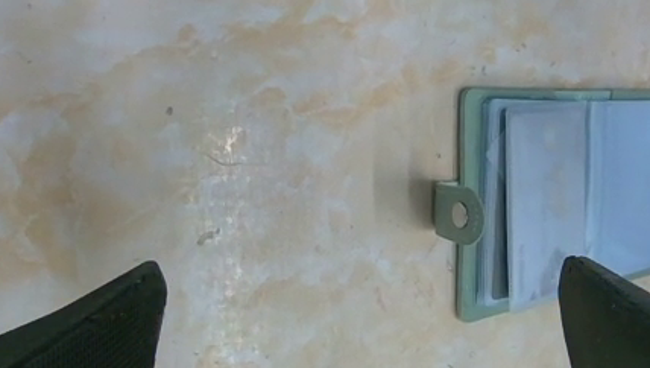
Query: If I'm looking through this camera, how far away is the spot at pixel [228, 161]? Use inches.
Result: Roughly 9.1 in.
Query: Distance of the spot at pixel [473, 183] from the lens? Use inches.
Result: Roughly 11.2 in.
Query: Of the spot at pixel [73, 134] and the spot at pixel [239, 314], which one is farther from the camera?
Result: The spot at pixel [239, 314].
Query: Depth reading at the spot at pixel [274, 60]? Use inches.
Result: Roughly 9.3 in.
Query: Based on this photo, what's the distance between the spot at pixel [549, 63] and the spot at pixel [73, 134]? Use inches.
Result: Roughly 8.6 in.
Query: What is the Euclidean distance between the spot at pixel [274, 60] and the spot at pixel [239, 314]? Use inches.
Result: Roughly 3.6 in.
